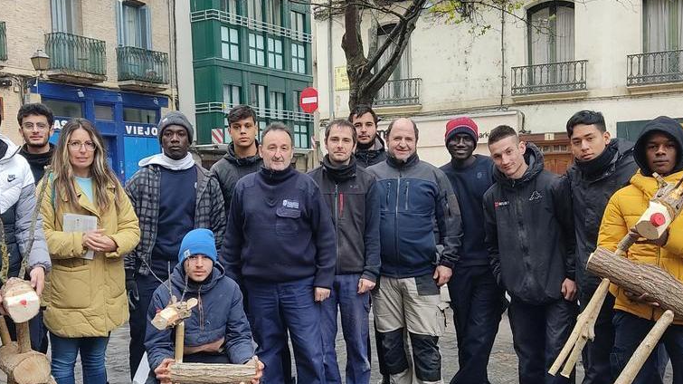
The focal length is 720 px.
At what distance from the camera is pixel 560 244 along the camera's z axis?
15.0 feet

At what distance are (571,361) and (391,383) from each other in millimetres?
1696

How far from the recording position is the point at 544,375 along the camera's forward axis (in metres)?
4.72

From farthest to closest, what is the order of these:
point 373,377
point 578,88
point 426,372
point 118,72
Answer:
point 118,72 → point 578,88 → point 373,377 → point 426,372

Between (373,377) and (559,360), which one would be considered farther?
(373,377)

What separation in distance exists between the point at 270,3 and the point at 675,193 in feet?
102

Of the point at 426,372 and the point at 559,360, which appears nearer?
the point at 559,360

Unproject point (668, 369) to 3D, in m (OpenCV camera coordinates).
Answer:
(2.94, 1.60, 6.58)

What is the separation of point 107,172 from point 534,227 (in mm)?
2733

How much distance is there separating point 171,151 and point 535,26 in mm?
12897

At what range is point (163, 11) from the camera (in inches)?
1032

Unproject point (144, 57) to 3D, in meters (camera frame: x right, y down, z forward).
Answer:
(-6.84, -4.65, 24.91)

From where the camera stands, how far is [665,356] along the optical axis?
13.5 ft

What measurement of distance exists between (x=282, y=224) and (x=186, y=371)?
124 cm

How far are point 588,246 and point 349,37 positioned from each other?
5522 mm

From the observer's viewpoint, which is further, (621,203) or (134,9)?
(134,9)

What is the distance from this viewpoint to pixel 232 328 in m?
4.40

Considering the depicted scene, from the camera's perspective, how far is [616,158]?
14.3 feet

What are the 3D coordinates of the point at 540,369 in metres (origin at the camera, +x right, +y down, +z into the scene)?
(1.29, 1.15, 4.72)

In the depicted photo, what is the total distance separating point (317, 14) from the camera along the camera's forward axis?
61.1 feet

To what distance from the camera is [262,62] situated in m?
32.4

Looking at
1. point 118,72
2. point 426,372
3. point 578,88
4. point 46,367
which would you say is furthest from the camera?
point 118,72

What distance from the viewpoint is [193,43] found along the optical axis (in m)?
29.6
